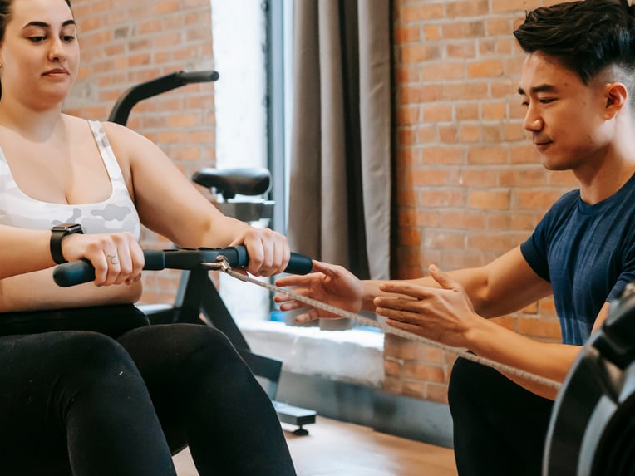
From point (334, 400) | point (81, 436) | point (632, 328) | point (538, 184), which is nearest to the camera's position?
point (632, 328)

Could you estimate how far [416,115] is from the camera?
10.4 feet

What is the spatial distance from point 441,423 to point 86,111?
2215 mm

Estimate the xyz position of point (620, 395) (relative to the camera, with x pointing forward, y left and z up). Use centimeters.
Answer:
(90, -25, -13)

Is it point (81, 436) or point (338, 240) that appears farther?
point (338, 240)

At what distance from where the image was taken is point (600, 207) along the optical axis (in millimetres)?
1537

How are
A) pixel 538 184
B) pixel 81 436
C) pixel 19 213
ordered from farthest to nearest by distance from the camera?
pixel 538 184
pixel 19 213
pixel 81 436

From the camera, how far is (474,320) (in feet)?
4.65

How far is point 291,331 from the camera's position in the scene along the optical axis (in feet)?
11.9

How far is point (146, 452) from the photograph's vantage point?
1.39 metres

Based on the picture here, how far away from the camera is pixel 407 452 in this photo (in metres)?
3.03

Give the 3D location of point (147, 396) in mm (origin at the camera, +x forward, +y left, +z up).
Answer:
(1445, 232, -217)

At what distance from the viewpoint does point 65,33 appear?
178cm

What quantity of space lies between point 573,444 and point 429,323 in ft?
1.65

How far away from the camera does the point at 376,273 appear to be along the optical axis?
126 inches

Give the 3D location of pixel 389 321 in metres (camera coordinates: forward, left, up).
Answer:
(1.46, -0.10, -0.11)

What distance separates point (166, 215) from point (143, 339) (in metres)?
0.30

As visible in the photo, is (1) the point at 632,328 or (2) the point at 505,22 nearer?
(1) the point at 632,328

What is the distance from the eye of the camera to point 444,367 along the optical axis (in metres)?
3.11

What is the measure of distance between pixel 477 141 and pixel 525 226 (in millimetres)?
291

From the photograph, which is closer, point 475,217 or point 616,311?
point 616,311

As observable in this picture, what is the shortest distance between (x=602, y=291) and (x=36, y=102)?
96 centimetres

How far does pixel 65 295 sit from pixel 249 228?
31 cm
